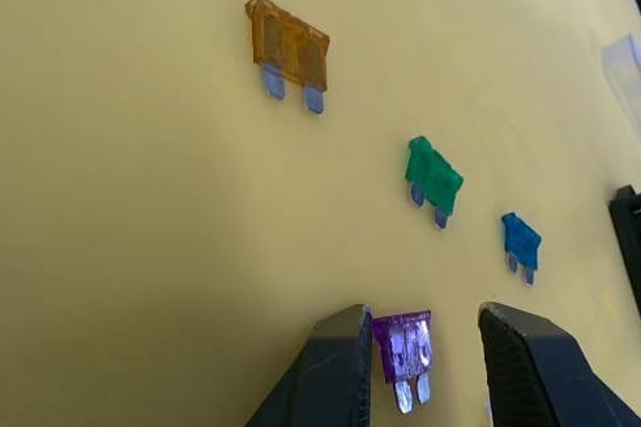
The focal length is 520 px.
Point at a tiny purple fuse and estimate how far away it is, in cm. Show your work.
Position in the image: (402, 334)
Edge pixels: (400, 315), (412, 408)
Size in the image = √((412 − 400)² + (408 − 315)²) = 94 px
Actual size ≈ 1.9 cm
Distance from the camera = focal length × actual size / size in the image = 520 × 1.9 / 94 = 10.5 cm
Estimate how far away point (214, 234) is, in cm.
8.4
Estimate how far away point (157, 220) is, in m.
0.078
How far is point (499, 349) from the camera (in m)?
0.089
